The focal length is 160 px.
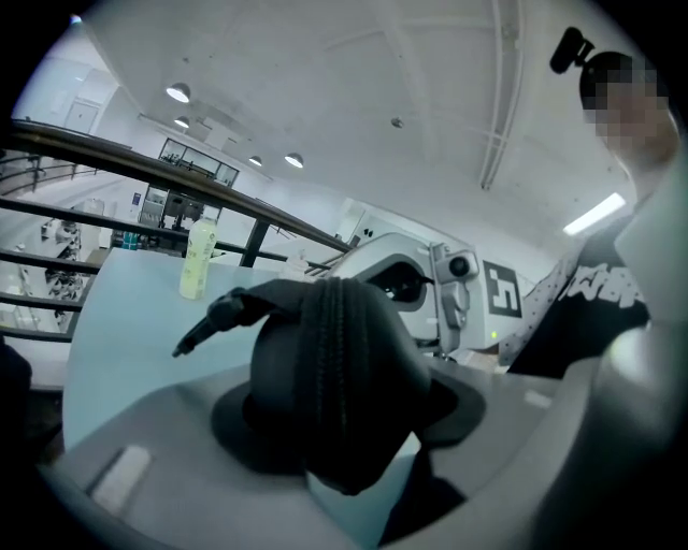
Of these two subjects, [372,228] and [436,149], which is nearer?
[436,149]

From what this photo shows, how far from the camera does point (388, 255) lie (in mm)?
131

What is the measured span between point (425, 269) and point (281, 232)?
607.9 cm

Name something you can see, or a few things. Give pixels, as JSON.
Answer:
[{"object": "glasses case", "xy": [334, 365]}]

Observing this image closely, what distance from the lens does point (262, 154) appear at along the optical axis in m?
4.863

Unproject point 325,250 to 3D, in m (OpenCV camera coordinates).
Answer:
(-0.531, -0.527, 3.484)

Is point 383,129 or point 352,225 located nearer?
point 383,129

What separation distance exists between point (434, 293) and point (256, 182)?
312.80 inches

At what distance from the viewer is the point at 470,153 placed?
2.131 meters

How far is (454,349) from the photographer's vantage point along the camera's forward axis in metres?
0.124

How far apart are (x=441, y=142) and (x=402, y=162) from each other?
114.5 centimetres

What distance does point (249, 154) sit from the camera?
15.471 feet

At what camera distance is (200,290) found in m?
0.313

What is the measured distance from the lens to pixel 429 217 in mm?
3155

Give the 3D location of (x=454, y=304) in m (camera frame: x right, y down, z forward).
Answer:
(0.087, 0.025, 0.120)

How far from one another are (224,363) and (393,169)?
14.475 ft

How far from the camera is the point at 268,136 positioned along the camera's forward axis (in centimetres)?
392.9

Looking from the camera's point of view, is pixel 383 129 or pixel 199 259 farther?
pixel 383 129
